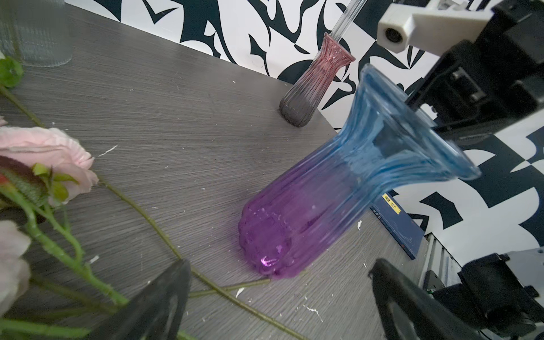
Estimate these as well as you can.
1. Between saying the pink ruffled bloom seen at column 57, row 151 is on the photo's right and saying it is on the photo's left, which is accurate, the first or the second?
the second
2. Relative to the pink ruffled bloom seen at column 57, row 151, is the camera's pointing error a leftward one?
no
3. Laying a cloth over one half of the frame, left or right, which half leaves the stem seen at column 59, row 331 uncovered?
right
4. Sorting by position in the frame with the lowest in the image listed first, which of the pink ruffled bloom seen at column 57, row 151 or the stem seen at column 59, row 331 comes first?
the stem
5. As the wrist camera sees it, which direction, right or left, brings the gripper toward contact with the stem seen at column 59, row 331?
left
